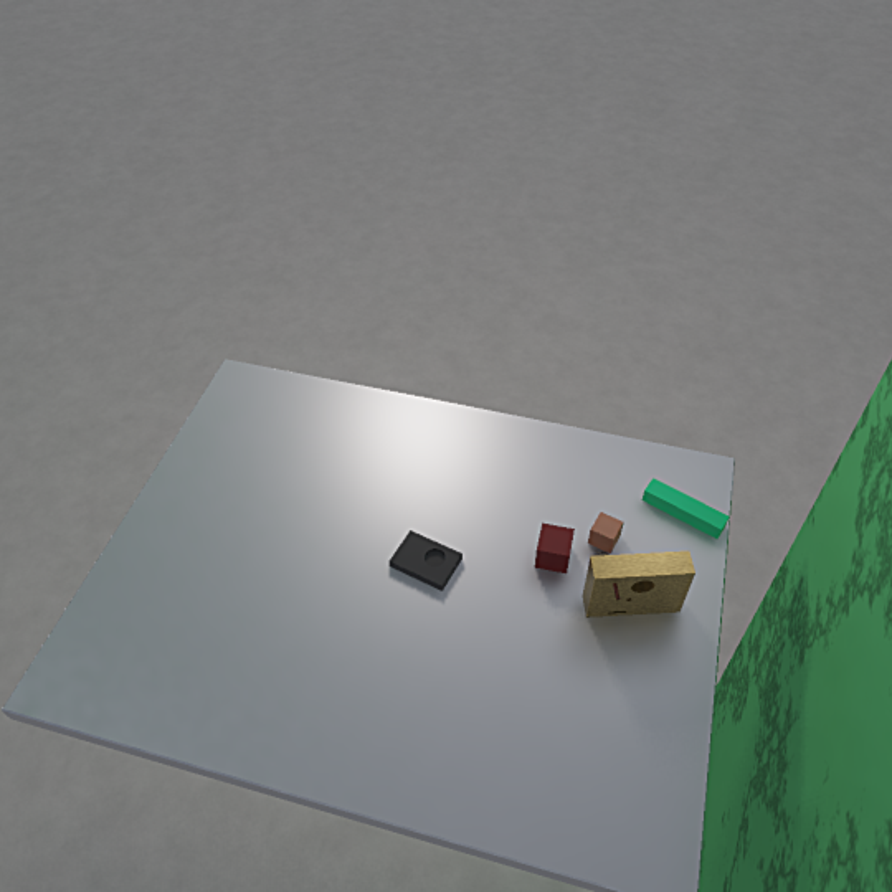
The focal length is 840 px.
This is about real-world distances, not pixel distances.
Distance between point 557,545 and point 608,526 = 8 cm
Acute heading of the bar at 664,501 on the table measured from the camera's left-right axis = 36 deg
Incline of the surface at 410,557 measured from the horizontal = 0 deg
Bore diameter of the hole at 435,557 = 3 cm
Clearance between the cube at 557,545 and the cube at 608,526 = 2 cm
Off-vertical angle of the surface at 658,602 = 0 deg
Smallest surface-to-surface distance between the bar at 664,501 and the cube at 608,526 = 7 cm
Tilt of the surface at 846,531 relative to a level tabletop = 90 deg
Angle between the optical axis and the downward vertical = 40 deg
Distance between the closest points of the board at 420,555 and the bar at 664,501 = 26 cm
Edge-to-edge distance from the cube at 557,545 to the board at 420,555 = 9 cm
